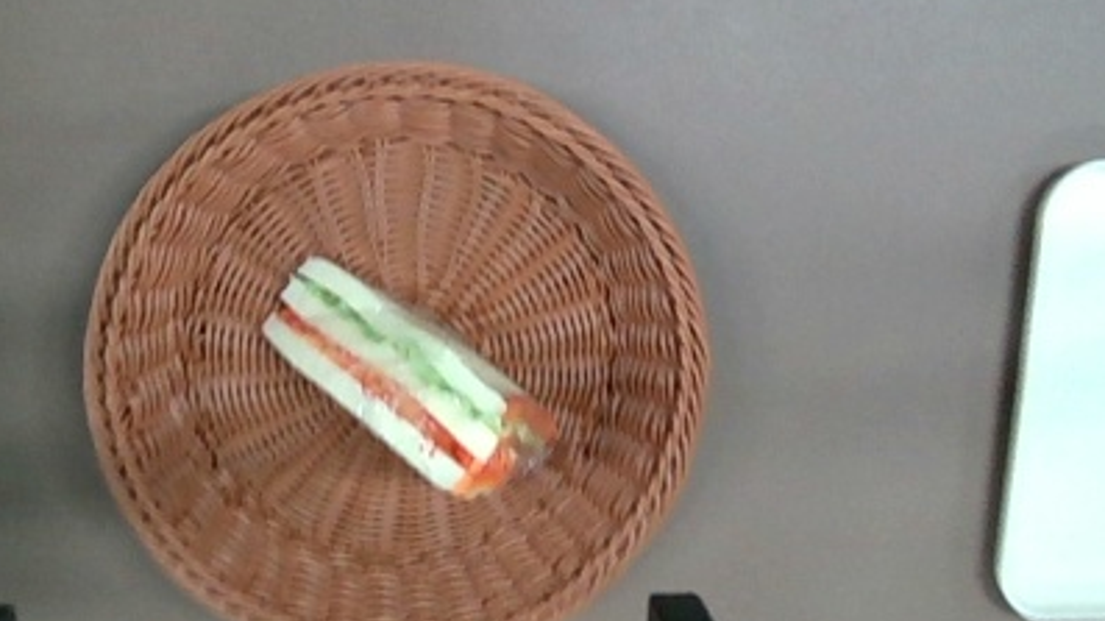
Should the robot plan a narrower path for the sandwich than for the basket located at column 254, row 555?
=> yes
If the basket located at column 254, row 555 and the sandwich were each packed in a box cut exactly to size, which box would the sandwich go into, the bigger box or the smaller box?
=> the smaller box
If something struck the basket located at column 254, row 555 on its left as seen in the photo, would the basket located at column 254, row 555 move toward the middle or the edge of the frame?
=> the middle
